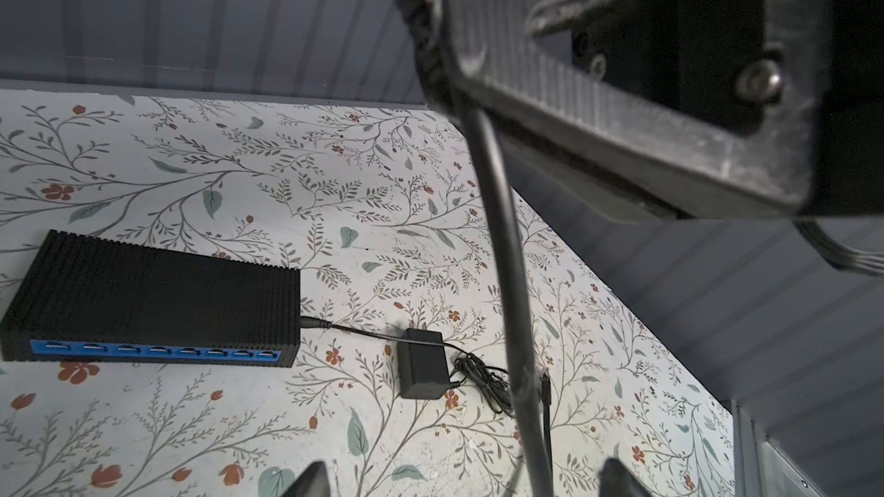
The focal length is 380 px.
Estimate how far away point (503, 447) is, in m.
0.331
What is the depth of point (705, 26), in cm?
8.2
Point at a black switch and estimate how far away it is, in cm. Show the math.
Location: (158, 289)
Endpoints: (158, 362), (161, 249)
Apparent span = sqrt((161 - 158)^2 + (362 - 249)^2) = 113 px
Actual span ≈ 6.9 cm
Distance = focal length * actual span / apparent span = 380 * 6.9 / 113 = 23.2 cm
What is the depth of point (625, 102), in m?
0.069
